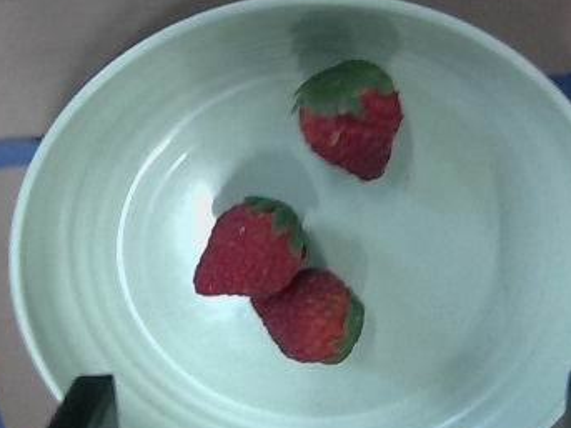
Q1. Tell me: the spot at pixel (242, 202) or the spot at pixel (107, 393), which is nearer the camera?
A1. The spot at pixel (107, 393).

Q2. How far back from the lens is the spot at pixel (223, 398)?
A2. Roughly 290 mm.

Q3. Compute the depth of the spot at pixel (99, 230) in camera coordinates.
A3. Roughly 256 mm.

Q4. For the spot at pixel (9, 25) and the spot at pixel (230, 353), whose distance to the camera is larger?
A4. The spot at pixel (230, 353).

